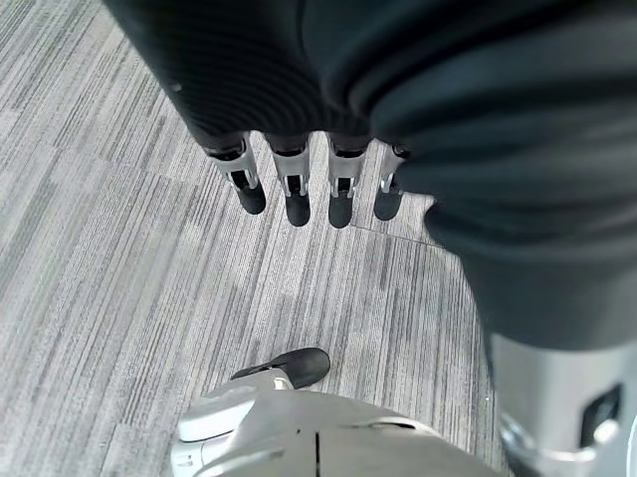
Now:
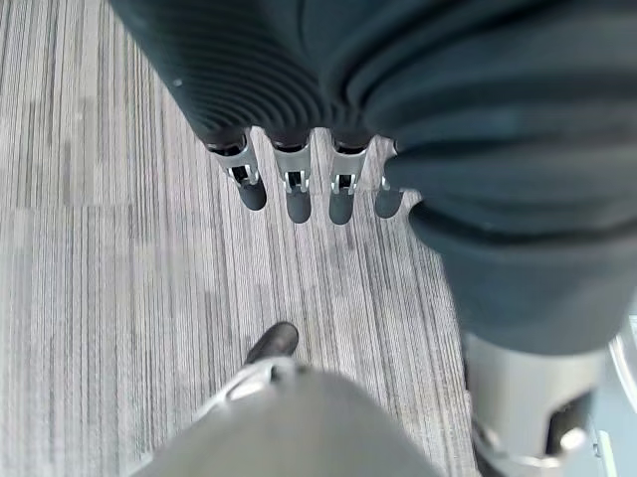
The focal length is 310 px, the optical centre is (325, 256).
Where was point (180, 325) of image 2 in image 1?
[200, 309]
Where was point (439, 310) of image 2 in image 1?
[451, 379]
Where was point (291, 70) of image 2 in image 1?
on the gripper
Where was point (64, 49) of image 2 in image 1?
hidden
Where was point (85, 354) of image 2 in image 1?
[105, 306]
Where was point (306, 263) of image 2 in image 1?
[334, 289]
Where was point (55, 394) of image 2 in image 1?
[63, 335]
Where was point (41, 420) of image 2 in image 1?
[39, 356]
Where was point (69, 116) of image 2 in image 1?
hidden
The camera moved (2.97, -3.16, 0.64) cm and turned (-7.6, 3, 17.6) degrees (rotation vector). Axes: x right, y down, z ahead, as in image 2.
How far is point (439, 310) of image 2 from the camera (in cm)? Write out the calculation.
Match in image 1: (451, 379)
Lens distortion: small
Without the rotation = (451, 379) rotated by (7.6, -3, -17.6) degrees = (452, 294)
Shift in y = 294 - 310 = -16 px
Pixels from centre = 294 - 256 = 38 px
Depth = (focal length * move down - pixels from centre * move ahead) / shift = (310 * (-3.16) - 38 * 0.64) / (-16) = (-979.6 - 24.32) / (-16) = -1003.92 / (-16) = 62.7 cm
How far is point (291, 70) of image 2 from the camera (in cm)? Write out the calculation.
Match in image 1: it moves with the camera, so can't triangulate
Depth ≈ 7.1 cm
